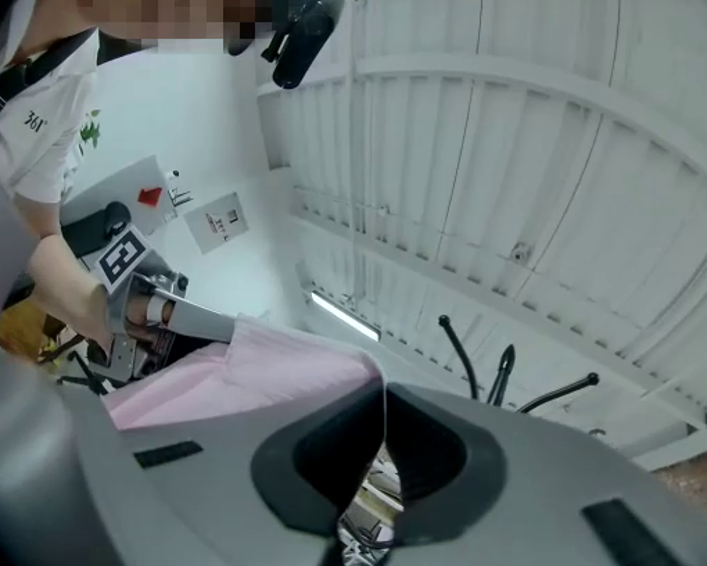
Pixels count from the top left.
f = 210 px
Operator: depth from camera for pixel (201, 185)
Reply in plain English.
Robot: The image puts pixel (201, 185) at a depth of 1.82 m.
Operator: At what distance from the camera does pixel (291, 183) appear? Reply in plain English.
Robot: The z-distance from the camera to pixel (291, 183) is 2.46 m.
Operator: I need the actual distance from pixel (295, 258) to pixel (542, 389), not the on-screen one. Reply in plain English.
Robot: Going straight from pixel (295, 258) to pixel (542, 389) covers 3.72 m.
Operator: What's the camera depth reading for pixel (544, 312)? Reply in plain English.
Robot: The estimated depth of pixel (544, 312) from the camera is 1.23 m.
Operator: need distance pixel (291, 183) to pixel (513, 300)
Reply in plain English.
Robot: The actual distance between pixel (291, 183) and pixel (513, 300) is close to 2.71 m.
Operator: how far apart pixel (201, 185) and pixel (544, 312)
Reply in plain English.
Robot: The distance of pixel (201, 185) from pixel (544, 312) is about 3.35 m.
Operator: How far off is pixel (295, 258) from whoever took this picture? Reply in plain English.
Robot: The distance from the camera to pixel (295, 258) is 3.30 m.
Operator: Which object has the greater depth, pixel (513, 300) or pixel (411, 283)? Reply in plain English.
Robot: Of pixel (513, 300) and pixel (411, 283), the one with the larger depth is pixel (411, 283).
